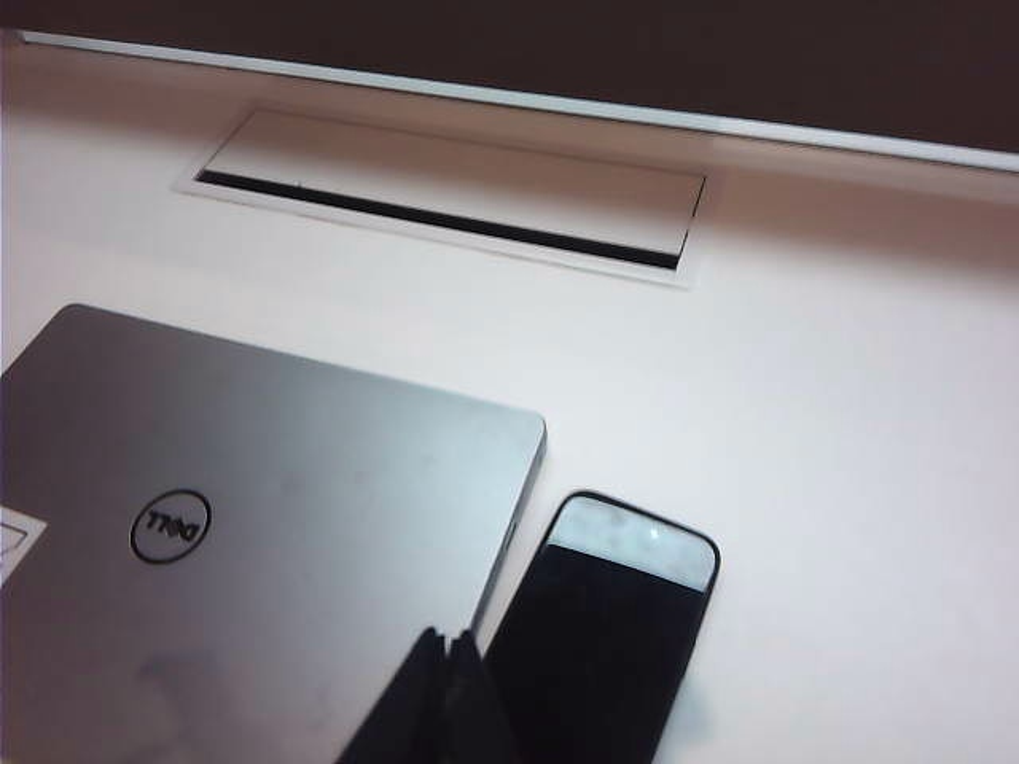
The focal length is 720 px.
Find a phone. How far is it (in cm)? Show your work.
Pixel: (613, 629)
Endpoints: (508, 609), (685, 673)
Size in the image = √((685 − 508)² + (673 − 609)²) = 188 px
True size ≈ 8.1 cm
Depth = focal length × true size ÷ size in the image = 720 × 8.1 ÷ 188 = 31.0 cm
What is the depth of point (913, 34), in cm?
41.1
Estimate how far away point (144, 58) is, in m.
0.669
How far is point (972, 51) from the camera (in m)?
0.408
